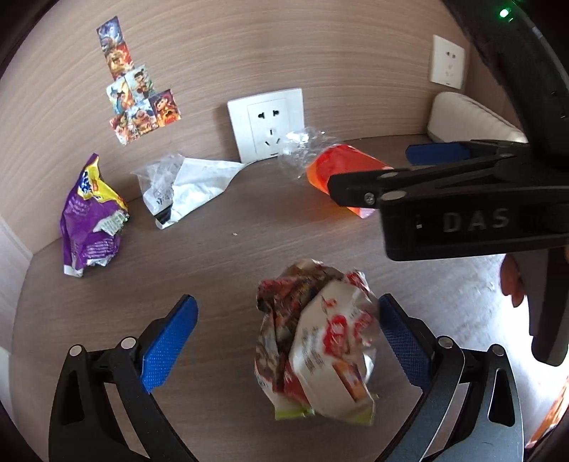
Prompt: What distance separates the spot at pixel (239, 396) from the camera?
[1] 10.6 cm
[2] 46.0 cm
[3] 5.1 cm
[4] 22.1 cm
Response: [1]

Prompt: How far does the spot at pixel (206, 123) lie from the point of view of this shot?
[1] 42.6 cm
[2] 10.8 cm
[3] 21.4 cm
Response: [3]

Prompt: How far is the spot at pixel (306, 93) to the spot at pixel (206, 123)?
[1] 12.1 cm
[2] 22.9 cm
Response: [1]

